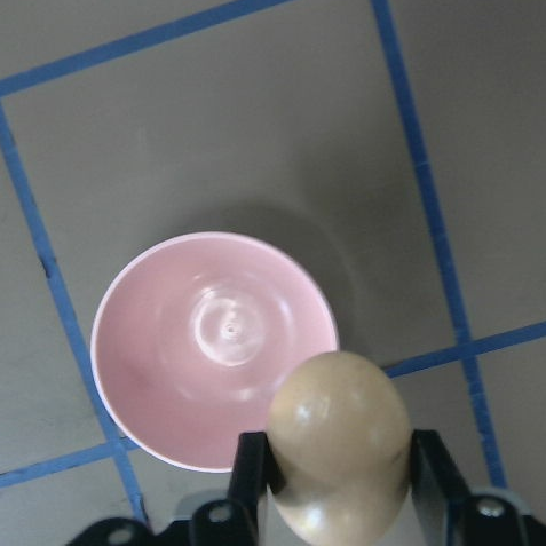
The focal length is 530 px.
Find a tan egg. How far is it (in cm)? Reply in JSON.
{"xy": [340, 430], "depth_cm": 14.4}
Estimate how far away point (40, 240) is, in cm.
33.4
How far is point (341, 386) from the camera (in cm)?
15.1
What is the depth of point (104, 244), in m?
0.33
